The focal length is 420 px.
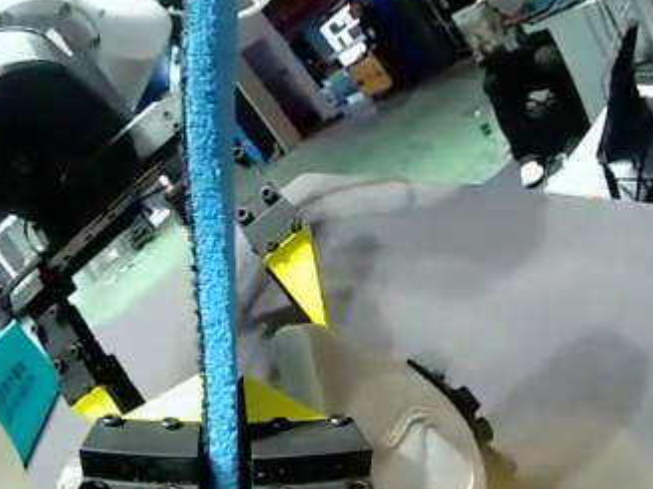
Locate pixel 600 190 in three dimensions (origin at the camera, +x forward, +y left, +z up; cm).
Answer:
(57.6, -44.9, 7.8)

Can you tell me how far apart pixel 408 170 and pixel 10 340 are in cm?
259.1

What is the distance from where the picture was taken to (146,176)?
0.523 ft

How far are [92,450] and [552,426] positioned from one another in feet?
0.58

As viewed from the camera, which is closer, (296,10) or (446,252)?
(446,252)

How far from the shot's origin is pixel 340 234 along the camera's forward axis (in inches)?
19.58

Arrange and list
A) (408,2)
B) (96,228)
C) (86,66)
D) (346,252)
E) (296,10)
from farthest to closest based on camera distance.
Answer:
(296,10)
(408,2)
(346,252)
(96,228)
(86,66)

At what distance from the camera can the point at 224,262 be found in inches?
2.81

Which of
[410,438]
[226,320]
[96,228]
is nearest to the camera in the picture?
[226,320]

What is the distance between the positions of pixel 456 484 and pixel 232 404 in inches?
2.57

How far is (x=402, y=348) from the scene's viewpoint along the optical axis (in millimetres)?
269

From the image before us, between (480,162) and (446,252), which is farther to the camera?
(480,162)

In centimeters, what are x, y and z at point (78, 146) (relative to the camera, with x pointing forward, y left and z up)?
(14.2, 9.6, 3.9)

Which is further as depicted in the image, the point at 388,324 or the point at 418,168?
the point at 418,168

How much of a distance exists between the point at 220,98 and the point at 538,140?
190.9 centimetres

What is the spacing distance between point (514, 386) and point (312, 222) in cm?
43.4

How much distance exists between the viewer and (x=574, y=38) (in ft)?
2.73

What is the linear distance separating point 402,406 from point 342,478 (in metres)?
0.03

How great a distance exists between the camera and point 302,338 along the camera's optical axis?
116mm

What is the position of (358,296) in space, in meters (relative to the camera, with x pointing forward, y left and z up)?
(0.356, -0.028, -0.044)

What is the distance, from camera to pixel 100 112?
0.452ft

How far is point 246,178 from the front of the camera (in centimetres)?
15.7

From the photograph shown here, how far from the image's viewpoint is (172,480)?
71 mm
